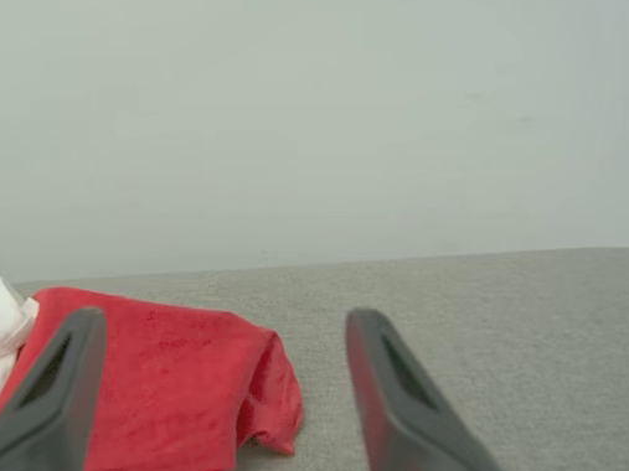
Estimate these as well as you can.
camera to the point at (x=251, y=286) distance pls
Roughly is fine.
approximately 47cm
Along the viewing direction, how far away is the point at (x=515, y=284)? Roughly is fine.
approximately 46cm
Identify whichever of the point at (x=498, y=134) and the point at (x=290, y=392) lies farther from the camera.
the point at (x=498, y=134)
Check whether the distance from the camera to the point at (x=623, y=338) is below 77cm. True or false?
true
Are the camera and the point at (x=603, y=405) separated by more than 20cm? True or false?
true
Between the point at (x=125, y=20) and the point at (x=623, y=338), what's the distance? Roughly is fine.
approximately 50cm
